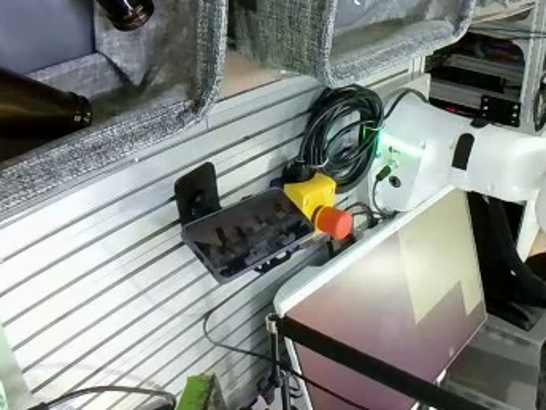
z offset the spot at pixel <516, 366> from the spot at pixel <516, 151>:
2936mm
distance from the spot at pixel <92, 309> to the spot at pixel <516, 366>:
3843mm
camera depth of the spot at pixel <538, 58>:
1752mm
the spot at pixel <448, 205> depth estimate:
1139mm
